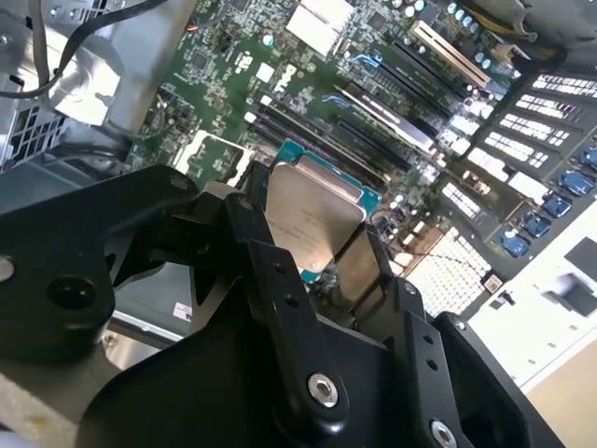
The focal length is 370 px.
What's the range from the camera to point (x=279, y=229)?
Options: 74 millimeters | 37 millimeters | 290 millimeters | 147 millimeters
147 millimeters
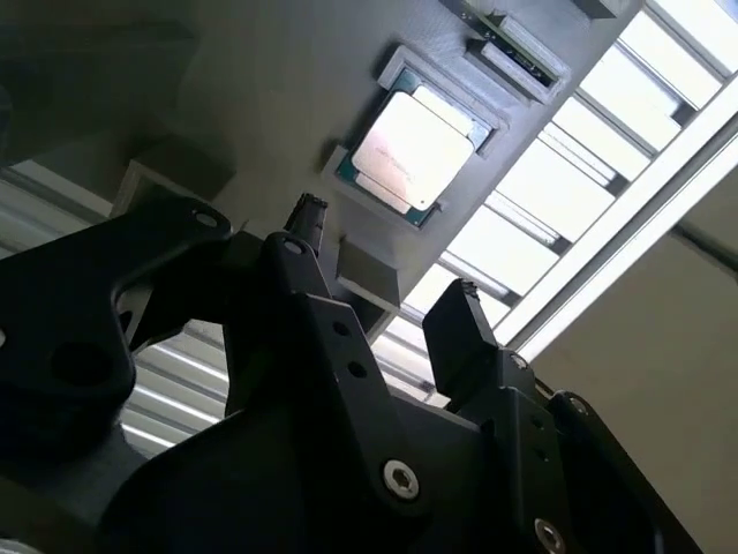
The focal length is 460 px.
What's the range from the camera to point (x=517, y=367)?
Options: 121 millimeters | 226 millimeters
121 millimeters
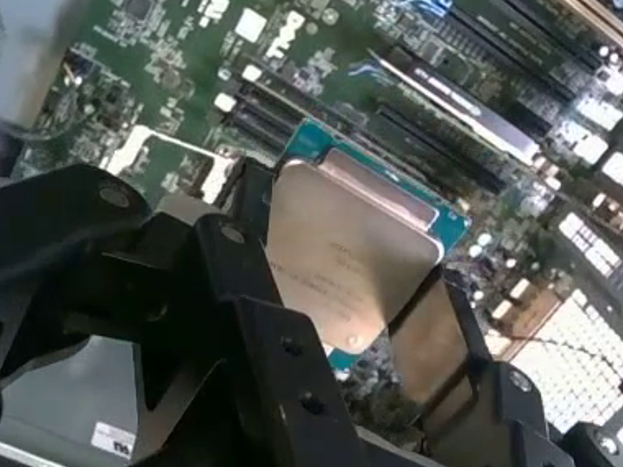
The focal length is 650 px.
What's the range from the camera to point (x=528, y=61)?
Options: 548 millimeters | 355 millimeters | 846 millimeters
355 millimeters
